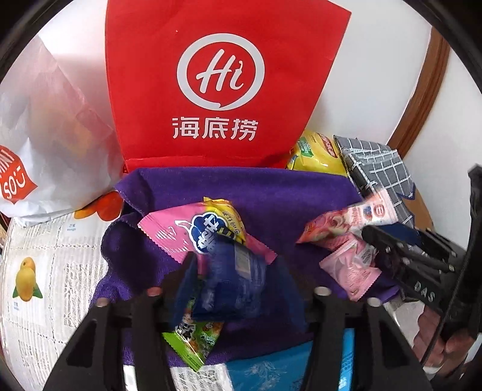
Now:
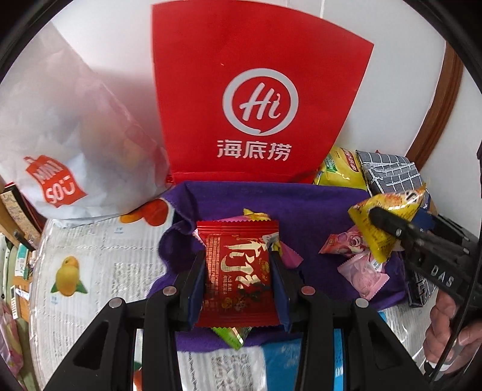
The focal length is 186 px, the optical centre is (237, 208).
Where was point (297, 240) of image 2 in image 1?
[270, 233]
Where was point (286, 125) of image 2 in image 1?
[250, 97]
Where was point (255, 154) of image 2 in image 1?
[215, 133]
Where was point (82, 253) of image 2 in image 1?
[38, 253]
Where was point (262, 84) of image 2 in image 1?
[221, 50]
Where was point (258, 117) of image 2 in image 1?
[218, 89]
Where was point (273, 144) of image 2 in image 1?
[236, 121]
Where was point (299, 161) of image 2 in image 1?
[268, 141]
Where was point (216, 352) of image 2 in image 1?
[175, 368]
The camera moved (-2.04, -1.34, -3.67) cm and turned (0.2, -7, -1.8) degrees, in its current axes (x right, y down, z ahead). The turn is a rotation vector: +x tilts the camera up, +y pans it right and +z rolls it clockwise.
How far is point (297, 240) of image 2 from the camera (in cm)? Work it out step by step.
In image 1: (270, 233)
Lens distortion: small
Without the rotation = (270, 233) rotated by (-0.2, 7, 1.8) degrees = (293, 236)
Shift in x = 293 − 297 = -4 px, too small to triangulate
Depth ≈ 25.1 cm
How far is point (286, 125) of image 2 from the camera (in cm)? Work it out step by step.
In image 1: (250, 97)
Lens distortion: too large to triangulate
Depth ≈ 19.9 cm
